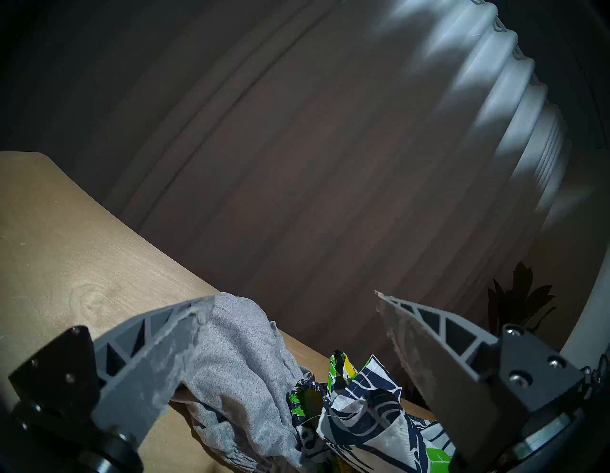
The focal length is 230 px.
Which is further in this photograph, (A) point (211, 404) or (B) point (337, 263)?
(B) point (337, 263)

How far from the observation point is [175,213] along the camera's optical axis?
2.741ft

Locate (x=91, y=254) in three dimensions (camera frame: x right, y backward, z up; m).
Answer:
(-0.246, -0.237, -0.023)

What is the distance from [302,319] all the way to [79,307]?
0.952m

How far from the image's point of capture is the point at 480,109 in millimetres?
1052

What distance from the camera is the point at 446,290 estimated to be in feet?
3.861

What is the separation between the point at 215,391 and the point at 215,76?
3.089ft

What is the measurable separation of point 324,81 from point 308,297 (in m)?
0.904

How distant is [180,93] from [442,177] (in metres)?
1.163

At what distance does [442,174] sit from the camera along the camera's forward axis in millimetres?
1046

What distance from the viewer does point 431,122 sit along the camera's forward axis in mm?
1002

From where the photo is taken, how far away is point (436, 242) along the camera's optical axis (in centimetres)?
109.4

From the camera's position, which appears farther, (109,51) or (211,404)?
(109,51)

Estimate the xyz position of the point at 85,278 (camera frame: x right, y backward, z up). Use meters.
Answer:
(-0.222, -0.204, -0.045)

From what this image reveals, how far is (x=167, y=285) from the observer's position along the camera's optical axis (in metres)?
0.308

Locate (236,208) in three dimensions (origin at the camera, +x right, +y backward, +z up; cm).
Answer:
(-24.6, -88.7, 10.4)

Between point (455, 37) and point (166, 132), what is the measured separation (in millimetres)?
1462

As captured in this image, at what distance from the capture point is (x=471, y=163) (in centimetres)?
107.7

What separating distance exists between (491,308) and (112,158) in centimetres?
187.9

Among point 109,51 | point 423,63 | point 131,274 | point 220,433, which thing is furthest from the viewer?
point 423,63

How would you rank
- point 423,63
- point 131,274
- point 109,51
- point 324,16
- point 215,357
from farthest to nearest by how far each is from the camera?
point 423,63, point 324,16, point 109,51, point 131,274, point 215,357

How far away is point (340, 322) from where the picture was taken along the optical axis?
42.92 inches

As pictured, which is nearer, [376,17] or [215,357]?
[215,357]
